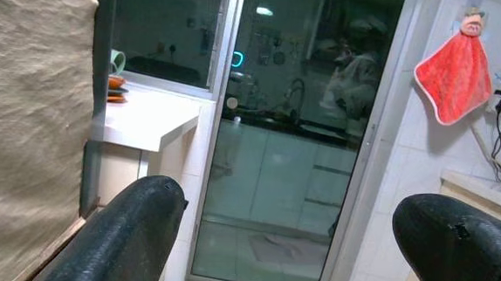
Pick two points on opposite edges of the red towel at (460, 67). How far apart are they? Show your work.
True size ≈ 21.5 cm
Edge pixels: (440, 48), (489, 95)
Size in pixels = √((489 - 440)² + (95 - 48)²) = 68 px
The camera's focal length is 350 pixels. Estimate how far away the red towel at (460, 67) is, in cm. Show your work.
Distance from the camera = focal length × true size / size in pixels = 350 × 21.5 / 68 = 110.7 cm
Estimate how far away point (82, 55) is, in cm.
42.7
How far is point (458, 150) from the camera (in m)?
1.208
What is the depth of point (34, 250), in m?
0.406
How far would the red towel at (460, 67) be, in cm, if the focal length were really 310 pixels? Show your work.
Distance from the camera = focal length × true size / size in pixels = 310 × 21.5 / 68 = 98.0 cm
